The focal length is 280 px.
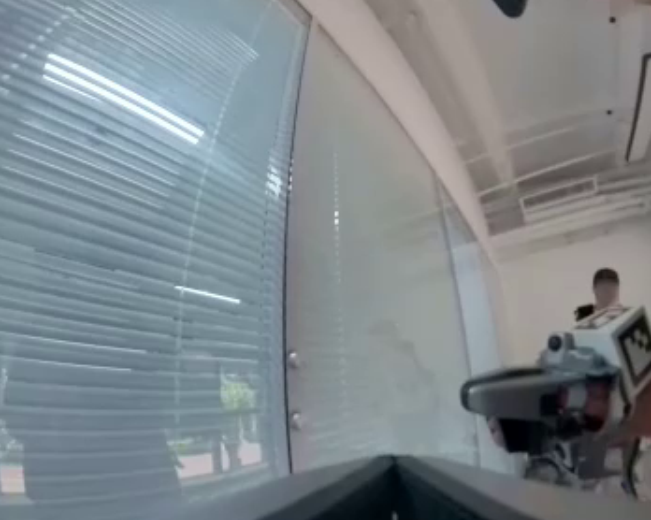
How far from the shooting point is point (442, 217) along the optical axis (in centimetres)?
141.3

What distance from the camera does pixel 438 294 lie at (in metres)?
1.040

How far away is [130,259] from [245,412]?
252mm

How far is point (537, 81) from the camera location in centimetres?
184.6

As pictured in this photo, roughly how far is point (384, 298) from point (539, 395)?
1.846 feet

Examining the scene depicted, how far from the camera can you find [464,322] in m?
1.211

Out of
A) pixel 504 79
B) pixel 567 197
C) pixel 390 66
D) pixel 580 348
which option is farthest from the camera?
pixel 567 197

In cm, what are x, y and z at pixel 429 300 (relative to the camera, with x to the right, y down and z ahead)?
(36.7, 13.6, 95.1)

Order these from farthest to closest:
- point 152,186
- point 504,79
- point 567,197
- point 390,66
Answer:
point 567,197, point 504,79, point 390,66, point 152,186

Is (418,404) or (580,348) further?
(418,404)

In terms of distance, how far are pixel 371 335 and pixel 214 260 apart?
14.86 inches

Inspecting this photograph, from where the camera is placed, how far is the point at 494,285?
2369mm

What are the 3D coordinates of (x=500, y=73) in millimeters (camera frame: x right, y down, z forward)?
(1318, -1588, 1901)

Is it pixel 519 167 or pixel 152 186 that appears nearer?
pixel 152 186

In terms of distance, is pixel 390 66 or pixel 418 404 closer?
pixel 418 404

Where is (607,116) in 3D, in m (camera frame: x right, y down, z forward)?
(2.529, -1.543, 1.836)

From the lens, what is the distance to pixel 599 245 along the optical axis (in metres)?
2.397

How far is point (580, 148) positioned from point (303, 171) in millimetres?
3242

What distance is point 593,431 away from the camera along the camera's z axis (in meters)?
0.138

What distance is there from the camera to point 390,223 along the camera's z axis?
34.89 inches

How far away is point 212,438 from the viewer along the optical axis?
1.030 ft

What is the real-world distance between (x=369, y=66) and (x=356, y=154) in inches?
27.42

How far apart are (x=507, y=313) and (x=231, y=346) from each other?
3286 mm
